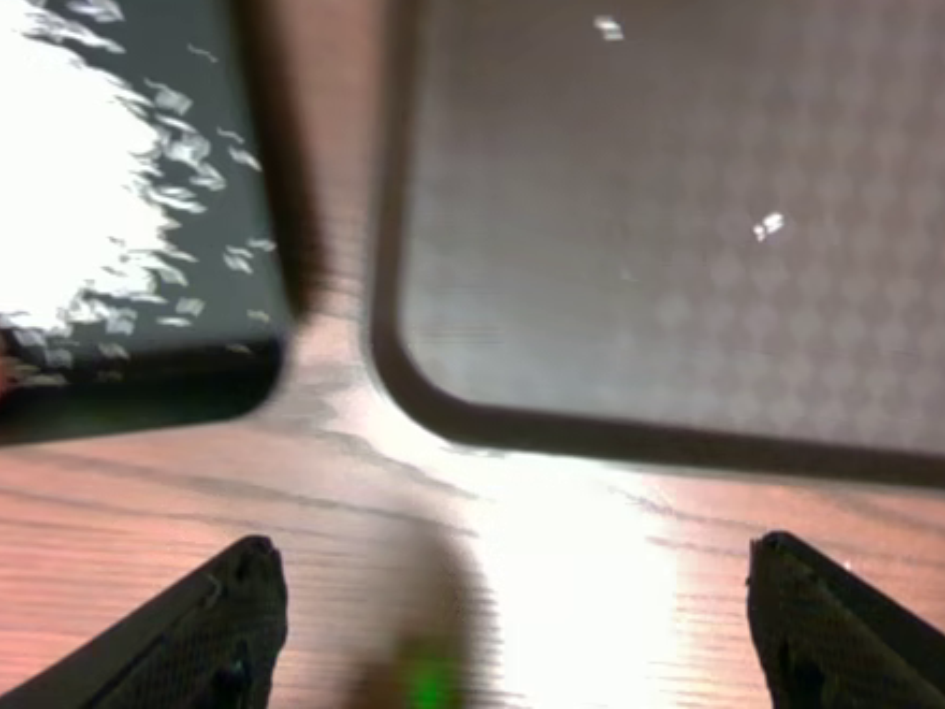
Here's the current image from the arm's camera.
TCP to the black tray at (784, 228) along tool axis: 18.0 centimeters
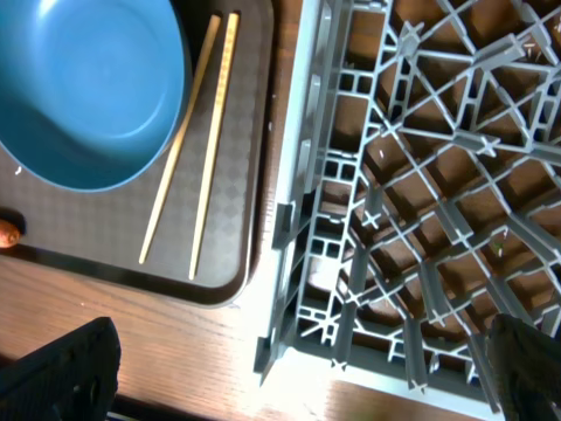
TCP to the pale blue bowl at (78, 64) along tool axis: 29.3 centimeters
